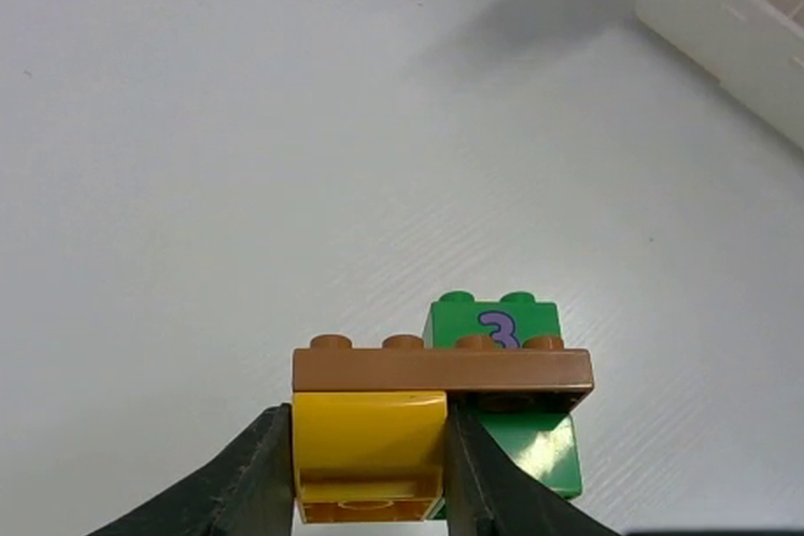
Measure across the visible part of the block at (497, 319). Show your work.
True size ~ 3.1 cm
Endpoints: (428, 319), (557, 319)
Size in the image = 557 - 428 = 129 px
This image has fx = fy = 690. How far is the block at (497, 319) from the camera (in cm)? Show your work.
Distance from the camera = focal length * true size / size in the image = 690 * 3.1 / 129 = 16.6 cm
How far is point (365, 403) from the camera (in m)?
0.136
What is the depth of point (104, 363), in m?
0.317
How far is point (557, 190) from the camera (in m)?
0.386
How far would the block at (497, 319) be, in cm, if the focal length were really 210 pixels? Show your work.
Distance from the camera = focal length * true size / size in the image = 210 * 3.1 / 129 = 5.0 cm
